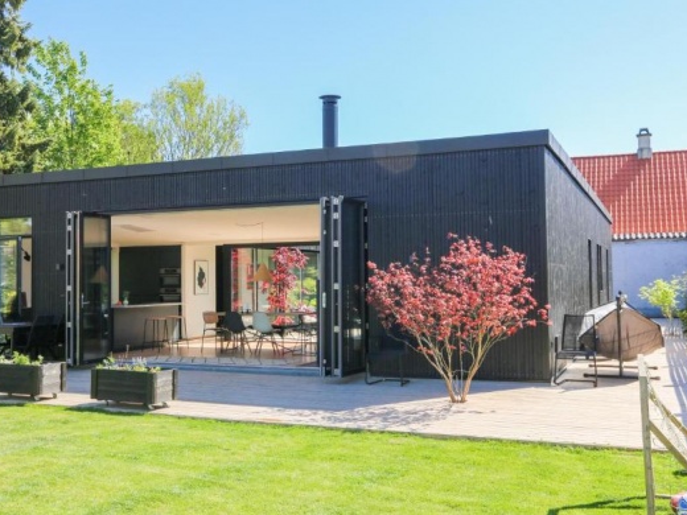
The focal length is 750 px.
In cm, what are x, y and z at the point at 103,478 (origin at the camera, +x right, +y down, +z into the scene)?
(-149, 138, 465)

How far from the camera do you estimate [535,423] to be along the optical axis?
6482 millimetres

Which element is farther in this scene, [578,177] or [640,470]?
[578,177]

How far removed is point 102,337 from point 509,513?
336 inches

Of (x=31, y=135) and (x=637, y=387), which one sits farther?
(x=31, y=135)

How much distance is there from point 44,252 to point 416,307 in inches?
268

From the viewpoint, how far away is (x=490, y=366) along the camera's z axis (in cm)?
928

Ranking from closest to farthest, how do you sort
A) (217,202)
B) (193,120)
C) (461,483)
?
(461,483), (217,202), (193,120)

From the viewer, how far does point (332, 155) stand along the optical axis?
9.99m

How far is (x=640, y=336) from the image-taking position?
9458 millimetres

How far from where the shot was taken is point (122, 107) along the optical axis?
29935 mm

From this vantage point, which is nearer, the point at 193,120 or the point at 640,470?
the point at 640,470

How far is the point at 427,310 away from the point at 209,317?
7.13 metres

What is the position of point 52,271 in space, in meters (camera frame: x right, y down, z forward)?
(-4.55, 0.22, 11.63)

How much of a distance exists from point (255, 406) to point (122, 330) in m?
7.49

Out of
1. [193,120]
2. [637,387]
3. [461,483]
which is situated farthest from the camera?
[193,120]

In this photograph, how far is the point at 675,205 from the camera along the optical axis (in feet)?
80.1

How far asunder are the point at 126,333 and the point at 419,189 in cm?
735

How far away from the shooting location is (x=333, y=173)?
33.0ft

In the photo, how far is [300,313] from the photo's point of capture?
13194 millimetres

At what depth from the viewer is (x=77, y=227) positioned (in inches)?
432

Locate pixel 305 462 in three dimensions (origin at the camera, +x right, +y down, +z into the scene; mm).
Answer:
(-256, 1393, 5104)

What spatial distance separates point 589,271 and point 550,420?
900cm
